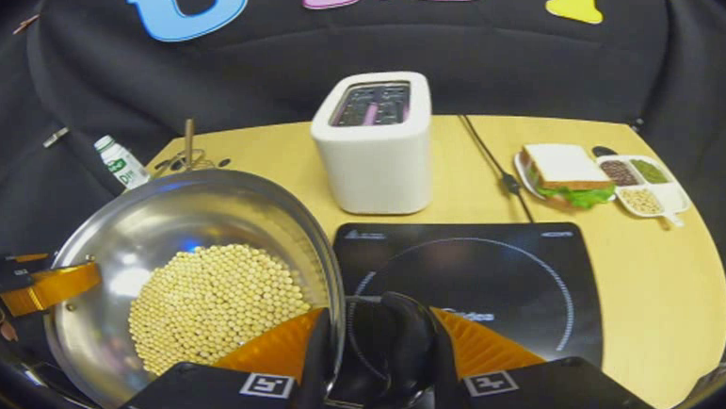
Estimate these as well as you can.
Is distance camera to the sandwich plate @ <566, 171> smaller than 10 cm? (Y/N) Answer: N
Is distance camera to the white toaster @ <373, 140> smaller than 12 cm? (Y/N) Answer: N
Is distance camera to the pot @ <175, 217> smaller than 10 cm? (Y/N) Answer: N
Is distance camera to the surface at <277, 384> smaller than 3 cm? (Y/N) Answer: N
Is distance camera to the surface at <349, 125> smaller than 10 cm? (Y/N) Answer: N
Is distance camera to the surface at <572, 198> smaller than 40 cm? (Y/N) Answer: Y
